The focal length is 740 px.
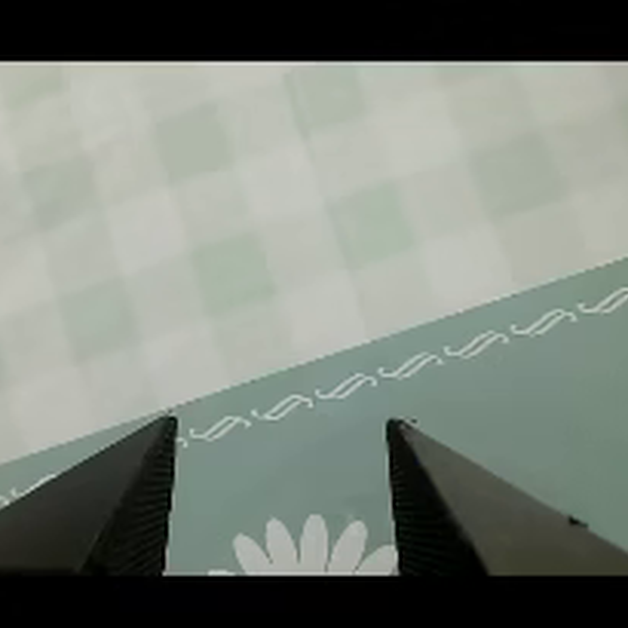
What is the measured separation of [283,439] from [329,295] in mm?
80

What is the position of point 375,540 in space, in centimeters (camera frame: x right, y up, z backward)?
(3.1, -11.5, -37.1)

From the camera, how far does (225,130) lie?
413 mm

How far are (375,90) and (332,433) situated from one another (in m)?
0.19

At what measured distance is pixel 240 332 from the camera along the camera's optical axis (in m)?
0.40

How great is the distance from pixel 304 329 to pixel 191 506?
0.11 metres

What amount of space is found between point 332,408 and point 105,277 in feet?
0.48

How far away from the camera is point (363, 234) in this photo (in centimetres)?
39.6

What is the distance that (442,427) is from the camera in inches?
14.82

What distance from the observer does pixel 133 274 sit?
40.7cm

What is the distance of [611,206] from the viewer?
384 millimetres

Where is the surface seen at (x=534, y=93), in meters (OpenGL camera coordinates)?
(0.117, 0.117, -0.397)

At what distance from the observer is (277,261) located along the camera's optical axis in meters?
0.40

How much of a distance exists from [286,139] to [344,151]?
3.3 cm

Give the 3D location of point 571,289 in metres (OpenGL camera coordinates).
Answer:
(0.131, 0.012, -0.380)

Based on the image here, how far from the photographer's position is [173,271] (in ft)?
1.33

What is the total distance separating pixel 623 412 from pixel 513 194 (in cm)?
12.4

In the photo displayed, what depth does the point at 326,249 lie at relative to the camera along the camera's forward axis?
39.8 cm
